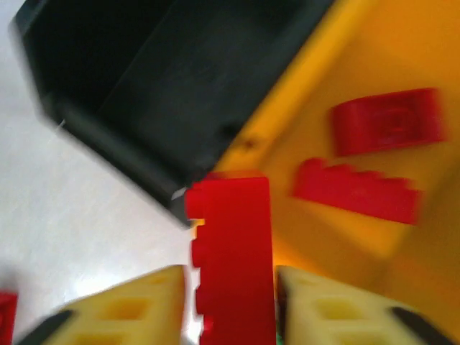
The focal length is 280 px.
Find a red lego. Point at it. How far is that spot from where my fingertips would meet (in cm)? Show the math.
Where the fingertips would meet: at (231, 280), depth ≈ 9.3 cm
Red lego: at (372, 123), depth ≈ 16.9 cm
Ahead = object depth − fingertip depth = 16.9 − 9.3 = 7.6 cm
Right of the fingertips ≈ 8.6 cm
Down from the fingertips ≈ -6.5 cm
Total distance = √(ahead² + right² + down²) = √(7.6² + 8.6² + (-6.5)²) = 13.2 cm
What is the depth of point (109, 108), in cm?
20.4
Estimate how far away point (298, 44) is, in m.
0.114
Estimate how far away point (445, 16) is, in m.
0.182
